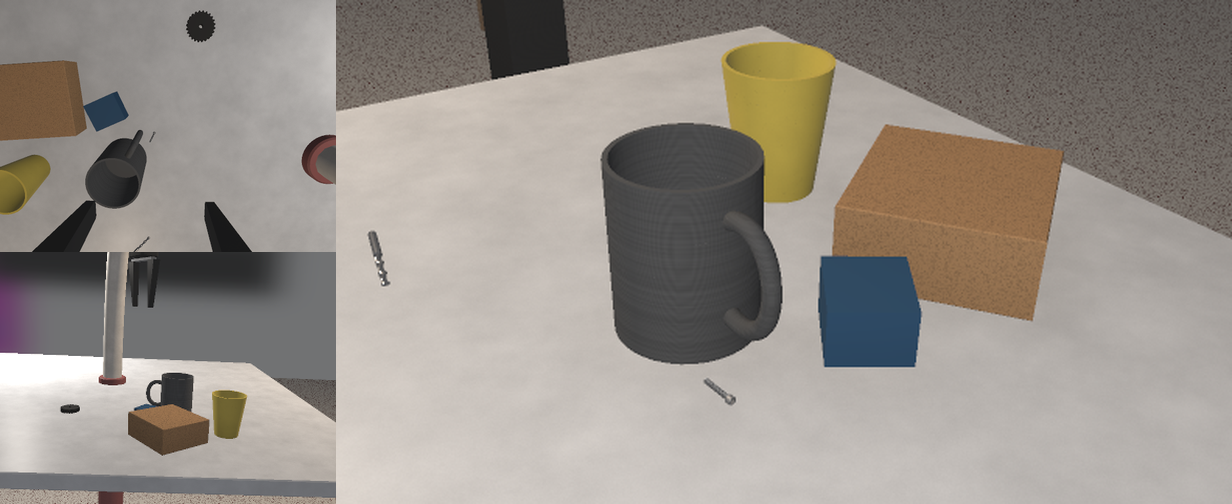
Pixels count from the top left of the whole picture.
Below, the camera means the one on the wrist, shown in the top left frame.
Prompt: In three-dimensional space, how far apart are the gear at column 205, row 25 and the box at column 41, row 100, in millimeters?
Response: about 281 mm

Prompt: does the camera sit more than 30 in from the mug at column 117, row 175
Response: no

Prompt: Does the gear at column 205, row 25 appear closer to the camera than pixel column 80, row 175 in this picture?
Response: yes

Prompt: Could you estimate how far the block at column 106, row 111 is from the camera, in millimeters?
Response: about 359 mm

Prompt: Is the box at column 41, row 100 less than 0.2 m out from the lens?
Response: no

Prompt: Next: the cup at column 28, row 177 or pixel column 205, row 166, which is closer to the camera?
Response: the cup at column 28, row 177

